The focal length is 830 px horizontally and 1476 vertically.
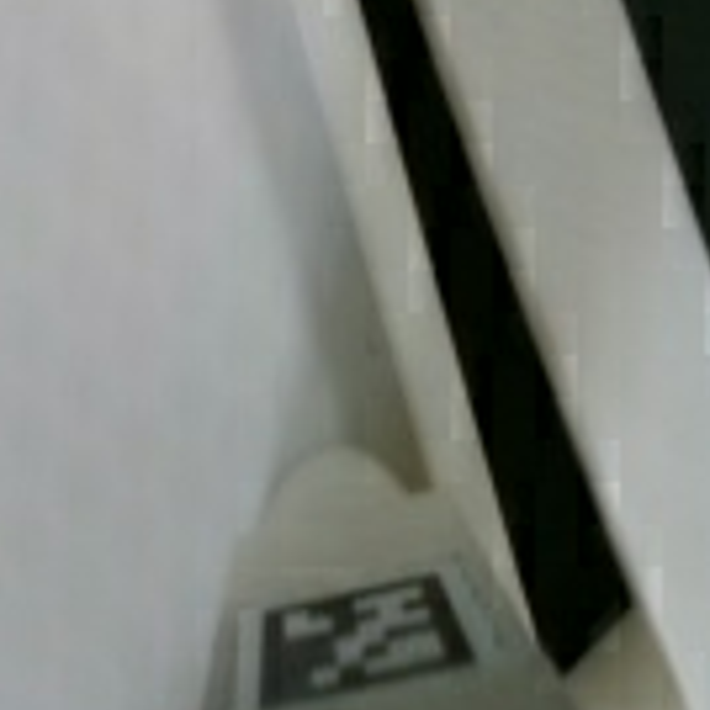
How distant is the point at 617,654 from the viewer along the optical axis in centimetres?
12.5

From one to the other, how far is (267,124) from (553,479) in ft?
0.176

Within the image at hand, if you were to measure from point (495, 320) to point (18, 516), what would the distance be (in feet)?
0.247

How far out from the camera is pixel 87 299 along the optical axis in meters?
0.123

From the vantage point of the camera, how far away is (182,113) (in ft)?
0.395

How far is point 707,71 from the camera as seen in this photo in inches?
5.47

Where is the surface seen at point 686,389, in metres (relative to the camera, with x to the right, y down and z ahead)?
(0.046, 0.003, 0.118)

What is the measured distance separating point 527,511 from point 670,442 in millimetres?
23

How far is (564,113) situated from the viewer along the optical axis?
0.378 ft

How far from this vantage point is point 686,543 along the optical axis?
0.120 metres

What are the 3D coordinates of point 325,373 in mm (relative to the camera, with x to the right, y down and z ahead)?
(-4, 2, 123)

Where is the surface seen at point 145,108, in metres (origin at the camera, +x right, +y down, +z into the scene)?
(-0.030, -0.020, 0.121)

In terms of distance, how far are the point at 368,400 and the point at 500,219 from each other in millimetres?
24

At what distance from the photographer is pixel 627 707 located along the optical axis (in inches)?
4.85

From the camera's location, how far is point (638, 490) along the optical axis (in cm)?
12.0

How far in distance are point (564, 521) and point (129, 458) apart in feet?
0.221

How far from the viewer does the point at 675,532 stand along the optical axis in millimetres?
120
